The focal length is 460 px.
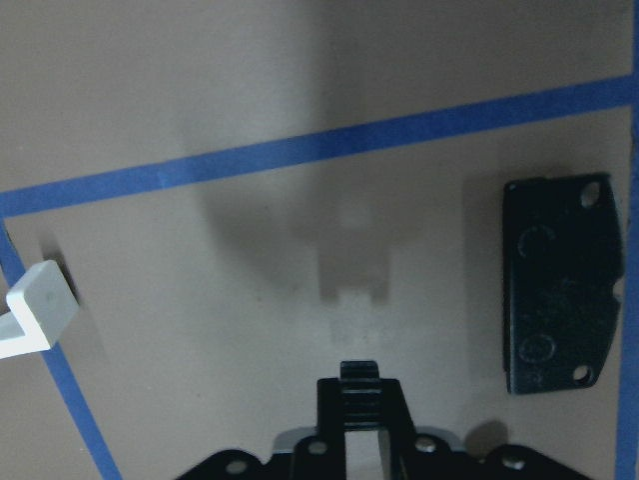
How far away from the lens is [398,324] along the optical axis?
18.9cm

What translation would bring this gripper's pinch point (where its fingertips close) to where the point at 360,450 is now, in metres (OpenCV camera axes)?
(0.005, 0.039, 0.054)

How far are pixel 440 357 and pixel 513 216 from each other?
0.068 metres

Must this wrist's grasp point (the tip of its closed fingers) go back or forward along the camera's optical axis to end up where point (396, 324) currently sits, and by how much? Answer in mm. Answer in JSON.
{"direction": "forward", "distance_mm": 29}

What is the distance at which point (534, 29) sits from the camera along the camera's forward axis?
5.85 inches

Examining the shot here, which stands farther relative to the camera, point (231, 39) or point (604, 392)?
point (604, 392)

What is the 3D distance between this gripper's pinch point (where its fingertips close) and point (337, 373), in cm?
3.9

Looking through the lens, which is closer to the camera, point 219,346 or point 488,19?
point 488,19

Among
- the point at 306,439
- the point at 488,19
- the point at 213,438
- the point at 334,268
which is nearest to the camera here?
the point at 306,439

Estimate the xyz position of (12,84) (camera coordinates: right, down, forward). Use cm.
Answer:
(-10.6, -5.4, 15.8)

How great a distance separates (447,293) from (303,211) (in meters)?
0.066

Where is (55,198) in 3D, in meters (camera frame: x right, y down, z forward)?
(-0.100, -0.016, 0.173)

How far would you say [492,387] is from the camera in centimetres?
20.0

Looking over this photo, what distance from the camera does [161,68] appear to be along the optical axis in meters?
0.155

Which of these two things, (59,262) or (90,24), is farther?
(59,262)

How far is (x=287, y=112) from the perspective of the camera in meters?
0.160

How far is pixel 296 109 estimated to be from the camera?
0.523ft

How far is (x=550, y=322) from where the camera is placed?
17.6cm

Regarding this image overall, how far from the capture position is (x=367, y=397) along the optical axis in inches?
5.86

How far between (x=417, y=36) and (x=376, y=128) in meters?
0.032

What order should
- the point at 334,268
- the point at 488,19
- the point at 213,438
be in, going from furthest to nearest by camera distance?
the point at 213,438 > the point at 334,268 > the point at 488,19

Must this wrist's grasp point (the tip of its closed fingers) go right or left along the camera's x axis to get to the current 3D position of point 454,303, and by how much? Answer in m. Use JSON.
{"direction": "right", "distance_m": 0.041}

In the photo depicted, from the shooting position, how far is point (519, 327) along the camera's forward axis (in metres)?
0.177

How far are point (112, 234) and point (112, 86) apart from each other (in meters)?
0.055

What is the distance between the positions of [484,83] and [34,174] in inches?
6.42

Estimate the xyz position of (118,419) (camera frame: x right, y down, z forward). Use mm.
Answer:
(-93, 81, 211)

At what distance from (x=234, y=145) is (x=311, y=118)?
0.095 feet
